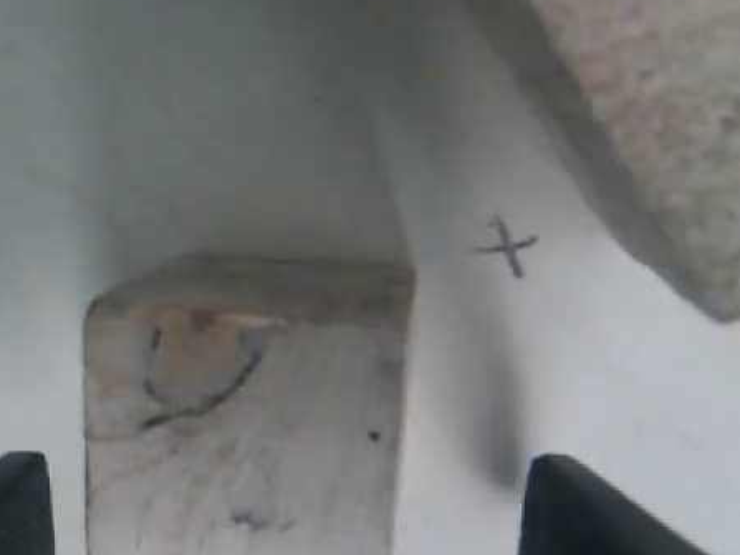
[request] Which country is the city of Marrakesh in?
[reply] Marrakesh is in Morocco.
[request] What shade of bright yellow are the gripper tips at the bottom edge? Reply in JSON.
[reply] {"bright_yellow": false, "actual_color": "dark grey or black"}
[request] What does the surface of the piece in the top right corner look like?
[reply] Rough and speckled
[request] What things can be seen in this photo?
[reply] There is a worn block, part of a rough beige piece, a small drawn cross on a pale surface, and two dark gripper tips.
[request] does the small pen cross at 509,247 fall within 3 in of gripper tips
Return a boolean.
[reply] true
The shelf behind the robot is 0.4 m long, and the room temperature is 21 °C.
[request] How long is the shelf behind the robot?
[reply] The shelf behind the robot is 0.4 m long.
